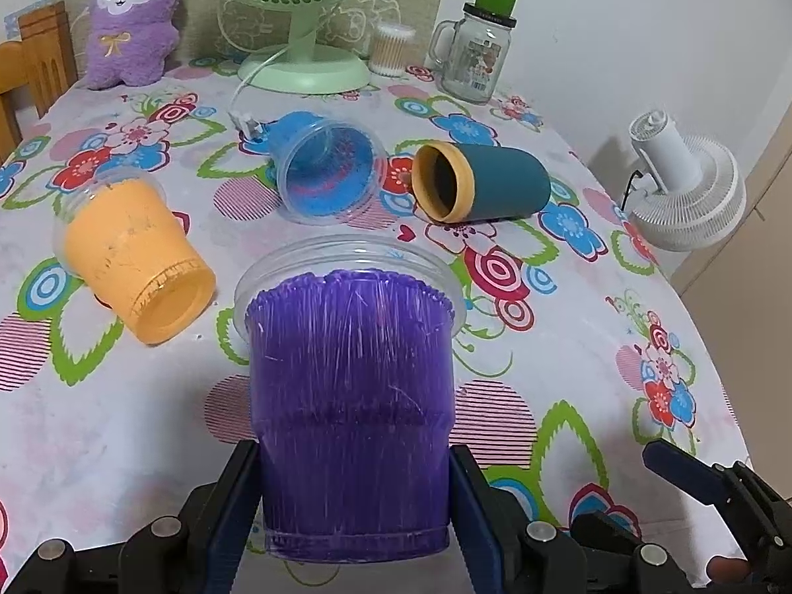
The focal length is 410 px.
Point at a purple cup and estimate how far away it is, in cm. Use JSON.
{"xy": [352, 405], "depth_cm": 9.4}
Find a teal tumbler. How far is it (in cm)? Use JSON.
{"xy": [480, 182], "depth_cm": 26.4}
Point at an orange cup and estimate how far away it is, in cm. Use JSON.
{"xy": [139, 261], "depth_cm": 17.5}
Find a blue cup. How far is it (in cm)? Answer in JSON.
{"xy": [327, 166], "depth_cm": 30.8}
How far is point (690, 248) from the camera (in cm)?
55.6
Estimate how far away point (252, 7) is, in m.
0.429
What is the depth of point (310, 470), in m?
0.093
